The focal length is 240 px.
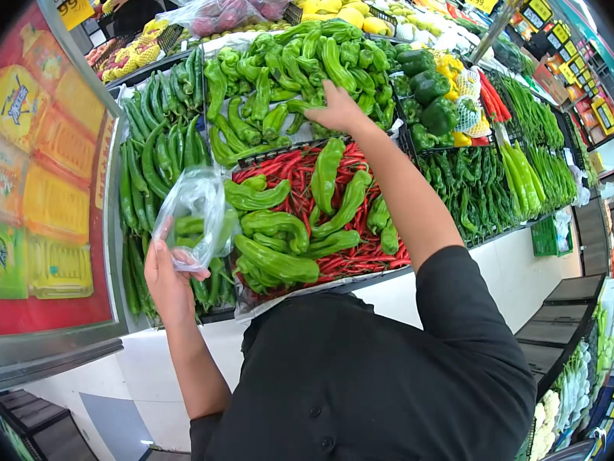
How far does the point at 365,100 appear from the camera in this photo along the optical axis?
561 millimetres

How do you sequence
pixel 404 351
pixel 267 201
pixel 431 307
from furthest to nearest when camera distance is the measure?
pixel 267 201 > pixel 431 307 > pixel 404 351

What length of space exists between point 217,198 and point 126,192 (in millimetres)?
274

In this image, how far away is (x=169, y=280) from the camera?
0.869 ft

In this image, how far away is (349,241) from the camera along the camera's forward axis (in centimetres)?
47.3

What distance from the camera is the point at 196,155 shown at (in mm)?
491

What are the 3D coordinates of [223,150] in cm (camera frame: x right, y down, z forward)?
(-20.9, -20.1, 54.7)

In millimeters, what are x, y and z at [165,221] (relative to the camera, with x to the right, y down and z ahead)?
(-199, -14, 290)

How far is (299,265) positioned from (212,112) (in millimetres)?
433

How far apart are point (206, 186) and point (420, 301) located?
34.6 cm

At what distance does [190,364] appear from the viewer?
0.903ft

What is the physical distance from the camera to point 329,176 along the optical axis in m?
0.447

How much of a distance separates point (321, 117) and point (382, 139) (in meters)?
0.129

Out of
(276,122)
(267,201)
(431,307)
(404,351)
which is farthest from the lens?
(276,122)

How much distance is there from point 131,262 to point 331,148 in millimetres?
521

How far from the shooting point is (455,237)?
27.7 centimetres

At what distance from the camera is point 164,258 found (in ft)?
0.891

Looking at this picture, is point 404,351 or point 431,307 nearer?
point 404,351

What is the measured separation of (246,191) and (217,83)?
32.9cm

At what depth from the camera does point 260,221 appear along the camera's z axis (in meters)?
0.463

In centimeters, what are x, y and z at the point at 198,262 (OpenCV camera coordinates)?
(-14.4, 4.2, 29.0)
